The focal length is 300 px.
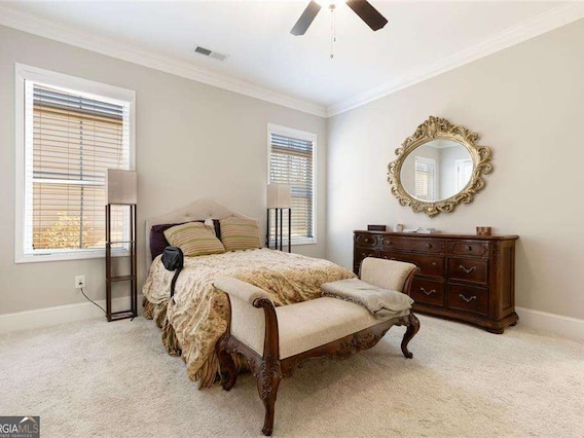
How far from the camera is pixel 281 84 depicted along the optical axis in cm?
431

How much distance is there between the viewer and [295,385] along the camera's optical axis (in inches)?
77.2

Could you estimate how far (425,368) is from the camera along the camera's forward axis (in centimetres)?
216

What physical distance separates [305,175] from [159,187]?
2.35 m

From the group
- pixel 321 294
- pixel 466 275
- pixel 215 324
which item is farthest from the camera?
pixel 466 275

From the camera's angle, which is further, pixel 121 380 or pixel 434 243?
pixel 434 243

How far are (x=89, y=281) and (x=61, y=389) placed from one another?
1.58 metres

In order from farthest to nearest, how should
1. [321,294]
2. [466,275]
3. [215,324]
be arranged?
[466,275] > [321,294] > [215,324]

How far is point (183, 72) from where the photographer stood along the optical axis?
3823 millimetres

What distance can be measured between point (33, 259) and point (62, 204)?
589 mm

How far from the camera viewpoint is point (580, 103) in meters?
2.64

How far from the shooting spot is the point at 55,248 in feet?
10.4

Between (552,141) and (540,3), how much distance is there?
4.02ft

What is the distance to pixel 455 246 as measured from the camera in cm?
307

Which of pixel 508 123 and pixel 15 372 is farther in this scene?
pixel 508 123

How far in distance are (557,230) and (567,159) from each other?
0.66 meters

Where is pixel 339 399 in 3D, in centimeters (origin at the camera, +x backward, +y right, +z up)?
(-181, 29, -108)

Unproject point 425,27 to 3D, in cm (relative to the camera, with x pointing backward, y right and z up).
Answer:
(-293, 131, 188)

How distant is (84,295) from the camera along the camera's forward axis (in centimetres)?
328

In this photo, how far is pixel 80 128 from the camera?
10.8 ft

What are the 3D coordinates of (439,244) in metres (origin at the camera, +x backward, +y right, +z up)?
(-3.20, 1.59, -0.27)

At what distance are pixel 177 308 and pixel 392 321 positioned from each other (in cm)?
162

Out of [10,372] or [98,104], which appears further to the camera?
[98,104]
